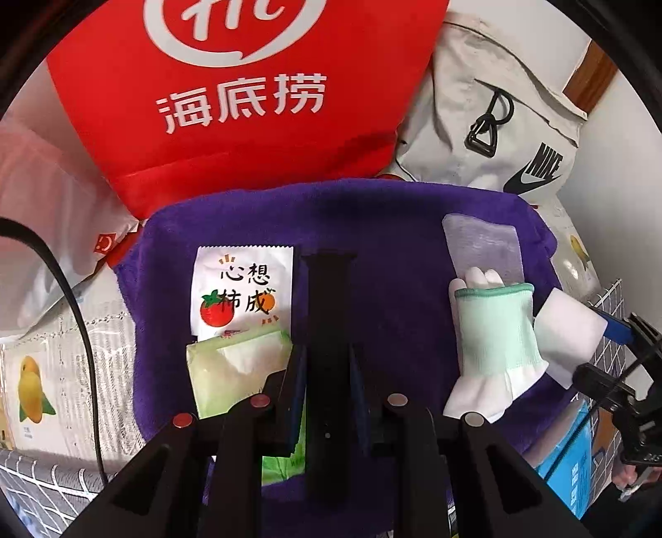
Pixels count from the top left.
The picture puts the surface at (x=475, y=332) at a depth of 5.4in.
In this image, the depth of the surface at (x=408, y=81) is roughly 4.4in.
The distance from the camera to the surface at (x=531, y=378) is 5.1in.
